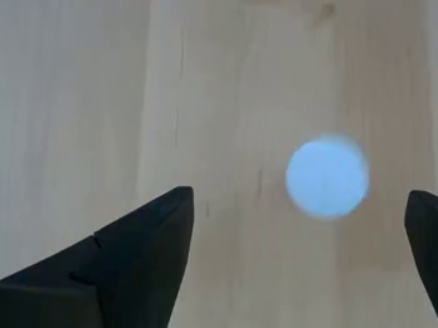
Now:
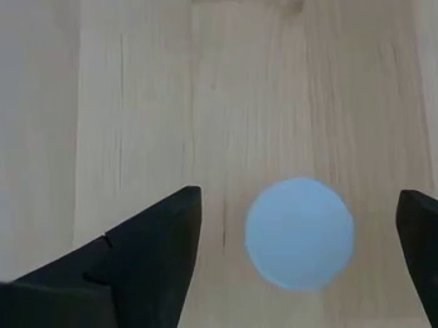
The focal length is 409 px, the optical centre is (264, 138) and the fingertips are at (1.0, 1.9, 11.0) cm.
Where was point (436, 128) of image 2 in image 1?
out of view
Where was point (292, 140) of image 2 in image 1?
[319, 129]
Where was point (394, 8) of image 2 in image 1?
[409, 18]
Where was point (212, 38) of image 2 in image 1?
[257, 36]
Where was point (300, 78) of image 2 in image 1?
[328, 74]
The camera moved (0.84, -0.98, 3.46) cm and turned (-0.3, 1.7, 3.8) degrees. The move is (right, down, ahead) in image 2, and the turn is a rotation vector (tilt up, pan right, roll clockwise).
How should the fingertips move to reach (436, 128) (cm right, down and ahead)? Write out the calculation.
Match in image 1: out of view, so can't triangulate
Depth by eye: about 16.3 cm
Right of the camera = (x - centre x) * depth / focal length = (436 - 264) * 16.3 / 409 = 6.9 cm
Down from the camera = (y - centre y) * depth / focal length = (128 - 138) * 16.3 / 409 = -0.4 cm
Offset = (right, down, depth) - fingertips = (6.9, -0.4, 16.3) - (1.0, 1.9, 11.0) = (5.9, -2.3, 5.3) cm
If I closed now, would that point be between the fingertips? no
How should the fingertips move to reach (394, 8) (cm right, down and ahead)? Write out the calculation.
Match in image 1: (409, 18)
Lens distortion: small
Corrected for the turn = (409, 18) rotated by (0.3, -1.7, -3.8) degrees = (387, 8)
Disparity in x = 387 - 394 = -7 px, too small to triangulate
Depth by eye: about 17.2 cm
Right of the camera = (x - centre x) * depth / focal length = (394 - 264) * 17.2 / 409 = 5.5 cm
Down from the camera = (y - centre y) * depth / focal length = (8 - 138) * 17.2 / 409 = -5.5 cm
Offset = (right, down, depth) - fingertips = (5.5, -5.5, 17.2) - (1.0, 1.9, 11.0) = (4.5, -7.4, 6.2) cm
If I closed now, would that point be between the fingertips? no
